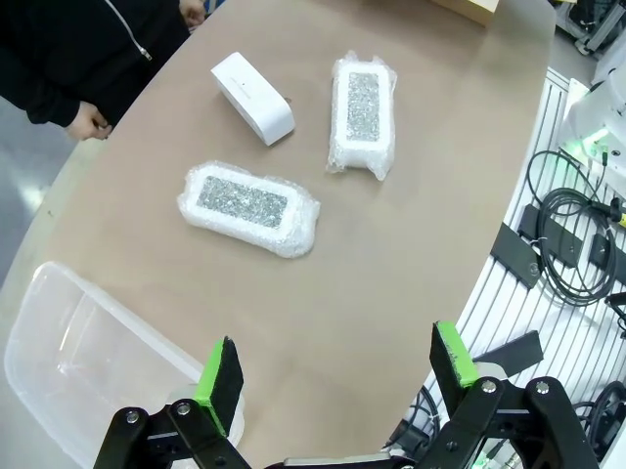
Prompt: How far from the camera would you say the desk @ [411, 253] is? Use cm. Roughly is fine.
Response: The desk @ [411, 253] sits about 45 cm away.

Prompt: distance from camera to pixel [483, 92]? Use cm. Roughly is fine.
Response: Close to 49 cm.

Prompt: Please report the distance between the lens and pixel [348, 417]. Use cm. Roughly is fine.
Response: Approximately 41 cm.

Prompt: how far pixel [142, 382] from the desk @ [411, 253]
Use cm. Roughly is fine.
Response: Just about 41 cm.

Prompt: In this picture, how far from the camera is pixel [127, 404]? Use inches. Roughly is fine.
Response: Roughly 16 in.

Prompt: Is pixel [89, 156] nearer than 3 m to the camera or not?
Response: Yes.

